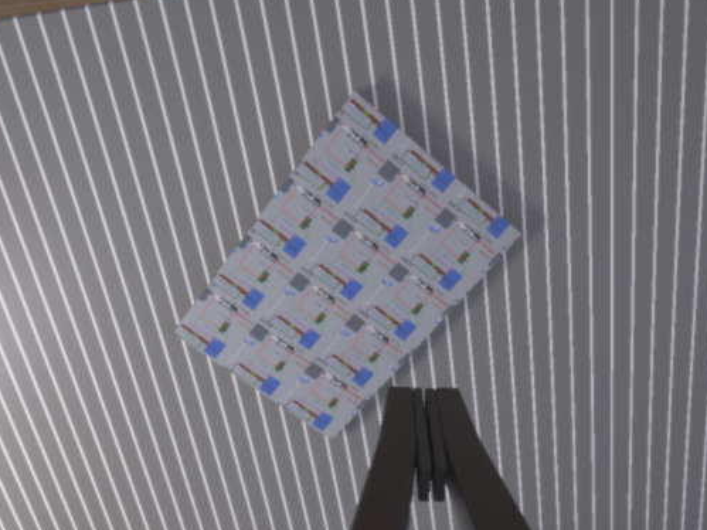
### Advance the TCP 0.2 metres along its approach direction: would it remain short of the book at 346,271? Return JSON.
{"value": true}

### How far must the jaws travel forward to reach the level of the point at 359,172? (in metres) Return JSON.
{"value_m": 0.273}

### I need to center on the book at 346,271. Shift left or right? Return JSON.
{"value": "left"}

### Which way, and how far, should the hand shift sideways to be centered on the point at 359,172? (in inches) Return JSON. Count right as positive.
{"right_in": -1.1}

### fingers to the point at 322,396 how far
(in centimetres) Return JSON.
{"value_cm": 32.1}

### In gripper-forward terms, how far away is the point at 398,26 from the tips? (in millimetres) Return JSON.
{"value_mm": 282}

